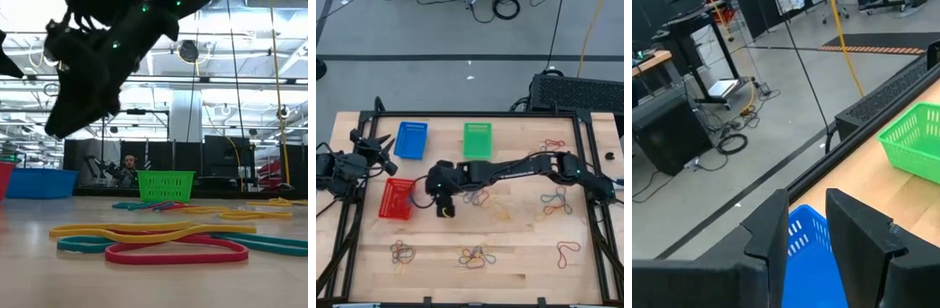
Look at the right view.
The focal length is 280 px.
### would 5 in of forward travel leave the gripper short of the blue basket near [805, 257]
yes

